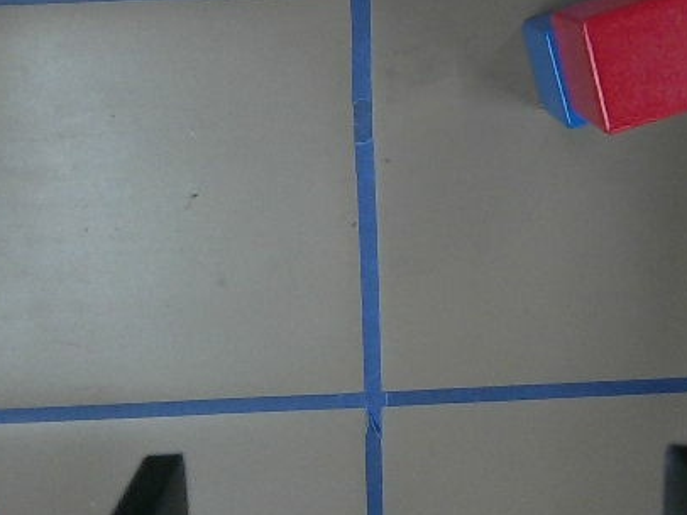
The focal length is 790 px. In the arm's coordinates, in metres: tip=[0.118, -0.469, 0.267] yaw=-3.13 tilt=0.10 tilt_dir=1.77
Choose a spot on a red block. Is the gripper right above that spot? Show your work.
Red block: at (635, 48)
Where the gripper would land: (374, 184)
Offset right in the picture ~ 0.106 m
Offset up in the picture ~ 0.075 m
Picture right, in the arm's axes = (cos(yaw), sin(yaw)) = (cos(-3.13), sin(-3.13)) = (-1.000, -0.012)
Picture up, in the arm's axes = (-sin(yaw), cos(yaw)) = (0.012, -1.000)
Move = offset right * picture right + offset up * picture up = 0.106 * (-1.000, -0.012) + 0.075 * (0.012, -1.000) = (-0.105, -0.076) m
New position = tip + move = (0.118, -0.469) + (-0.105, -0.076) = (0.013, -0.545) m
Distance to move = sqrt((-0.105)**2 + (-0.076)**2) = 0.130 m
Lined up (within 0.02 m)? 0.130 >= 0.02, so no
